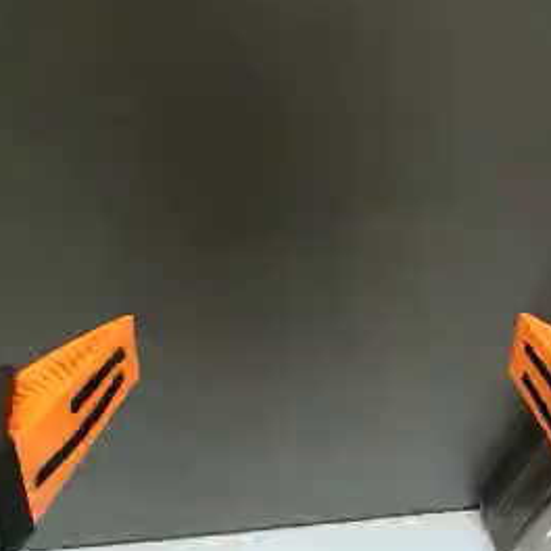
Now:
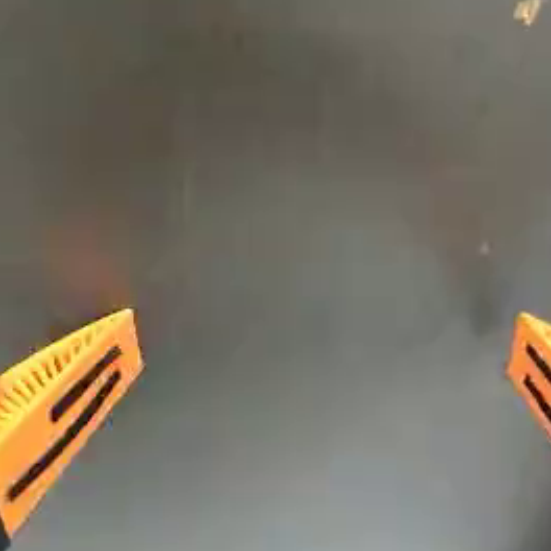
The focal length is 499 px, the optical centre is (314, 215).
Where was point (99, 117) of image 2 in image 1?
out of view
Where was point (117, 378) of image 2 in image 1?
on the gripper
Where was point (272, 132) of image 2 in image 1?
out of view
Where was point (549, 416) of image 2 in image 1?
on the gripper
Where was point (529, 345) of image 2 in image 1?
on the gripper
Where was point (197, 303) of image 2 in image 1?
out of view
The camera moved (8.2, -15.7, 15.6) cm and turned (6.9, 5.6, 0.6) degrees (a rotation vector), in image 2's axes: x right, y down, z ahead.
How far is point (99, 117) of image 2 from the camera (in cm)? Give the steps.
Match in image 1: out of view, so can't triangulate
Depth by eye ≈ 12.6 cm
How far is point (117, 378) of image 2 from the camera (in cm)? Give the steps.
Match in image 1: it moves with the camera, so can't triangulate
Depth by eye ≈ 16.2 cm
